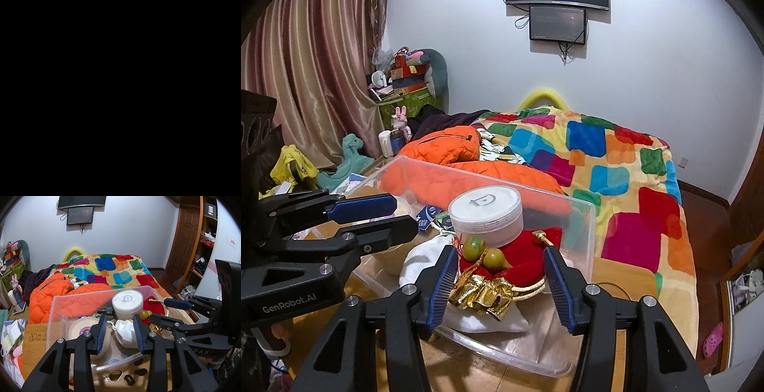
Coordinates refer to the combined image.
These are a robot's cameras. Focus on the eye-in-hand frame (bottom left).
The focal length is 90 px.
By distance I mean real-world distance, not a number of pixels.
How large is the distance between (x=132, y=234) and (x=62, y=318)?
5.810ft

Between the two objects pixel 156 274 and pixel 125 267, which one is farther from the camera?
pixel 156 274

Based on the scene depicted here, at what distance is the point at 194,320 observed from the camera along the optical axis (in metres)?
1.022

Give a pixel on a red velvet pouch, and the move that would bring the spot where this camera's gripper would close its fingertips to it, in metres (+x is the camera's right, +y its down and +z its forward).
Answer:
[153, 306], offset (0.072, -0.007, 0.060)

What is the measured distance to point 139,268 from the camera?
71.4cm

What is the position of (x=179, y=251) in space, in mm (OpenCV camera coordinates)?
(1371, -964, 1672)

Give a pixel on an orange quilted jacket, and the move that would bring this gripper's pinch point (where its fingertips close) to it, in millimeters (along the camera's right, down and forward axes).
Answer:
(51, 292), offset (-245, -37, 131)

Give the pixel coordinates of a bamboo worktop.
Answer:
[36, 335]

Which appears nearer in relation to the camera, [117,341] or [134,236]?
[117,341]

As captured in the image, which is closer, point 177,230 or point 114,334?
point 114,334

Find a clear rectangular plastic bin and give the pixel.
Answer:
(57, 310)

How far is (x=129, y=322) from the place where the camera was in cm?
15.8

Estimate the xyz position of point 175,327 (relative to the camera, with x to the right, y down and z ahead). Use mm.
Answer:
(69, 43, 96)

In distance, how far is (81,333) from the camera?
12.3 centimetres

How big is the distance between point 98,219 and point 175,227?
1.788 metres

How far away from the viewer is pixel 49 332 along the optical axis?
0.325 feet

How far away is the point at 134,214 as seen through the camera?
3.934 feet

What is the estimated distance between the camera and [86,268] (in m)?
0.659

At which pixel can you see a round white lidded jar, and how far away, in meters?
[127, 303], 0.177 meters

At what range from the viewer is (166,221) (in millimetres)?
1431

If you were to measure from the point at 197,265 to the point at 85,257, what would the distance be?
158.2 cm

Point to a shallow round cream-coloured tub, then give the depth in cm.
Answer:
(84, 328), 13.1 cm

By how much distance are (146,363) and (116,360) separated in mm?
64
